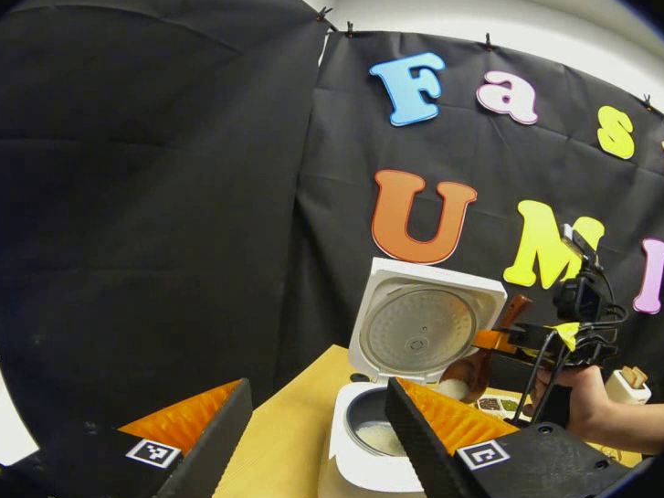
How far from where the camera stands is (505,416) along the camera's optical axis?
1.610 ft

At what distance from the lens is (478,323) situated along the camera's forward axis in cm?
39.9

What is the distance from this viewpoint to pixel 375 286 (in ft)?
1.278

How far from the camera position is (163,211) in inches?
22.70

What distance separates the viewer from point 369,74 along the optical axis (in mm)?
850

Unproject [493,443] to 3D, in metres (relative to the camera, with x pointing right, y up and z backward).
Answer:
(0.053, -0.071, -0.063)

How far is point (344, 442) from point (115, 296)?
1.851ft

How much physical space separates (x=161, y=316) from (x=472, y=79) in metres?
1.231

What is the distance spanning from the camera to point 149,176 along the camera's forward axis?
1.725 ft

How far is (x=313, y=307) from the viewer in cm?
92.2

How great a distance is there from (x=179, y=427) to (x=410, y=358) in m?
0.429

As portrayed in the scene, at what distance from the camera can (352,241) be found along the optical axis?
2.865 feet

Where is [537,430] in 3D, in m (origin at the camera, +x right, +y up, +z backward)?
(0.071, -0.070, -0.062)

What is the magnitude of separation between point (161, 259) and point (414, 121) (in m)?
0.846

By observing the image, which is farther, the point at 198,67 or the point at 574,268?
the point at 574,268

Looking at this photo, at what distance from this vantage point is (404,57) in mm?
800

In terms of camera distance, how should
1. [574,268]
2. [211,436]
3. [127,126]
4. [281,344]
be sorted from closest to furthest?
[211,436], [127,126], [574,268], [281,344]

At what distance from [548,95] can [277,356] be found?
1.429m

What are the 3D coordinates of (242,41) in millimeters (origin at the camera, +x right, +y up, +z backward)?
(-246, 656, -583)

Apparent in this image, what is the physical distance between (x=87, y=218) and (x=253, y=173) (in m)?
0.459

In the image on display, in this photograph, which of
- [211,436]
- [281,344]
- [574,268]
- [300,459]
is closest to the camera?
[211,436]

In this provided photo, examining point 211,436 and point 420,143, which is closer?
point 211,436

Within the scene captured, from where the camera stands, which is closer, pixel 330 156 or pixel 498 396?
pixel 498 396
